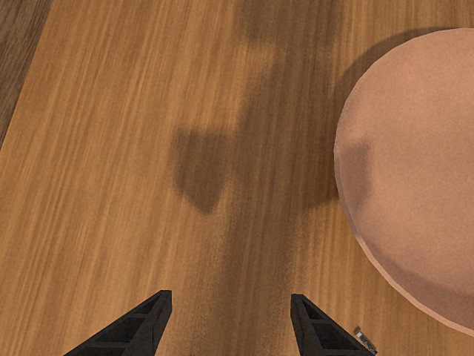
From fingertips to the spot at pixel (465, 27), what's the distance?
11.1 inches.
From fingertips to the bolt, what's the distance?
4.5 inches.
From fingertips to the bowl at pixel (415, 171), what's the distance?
6.5 inches.
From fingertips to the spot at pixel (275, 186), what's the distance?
4.3 inches.
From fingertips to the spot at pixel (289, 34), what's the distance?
8.4 inches.
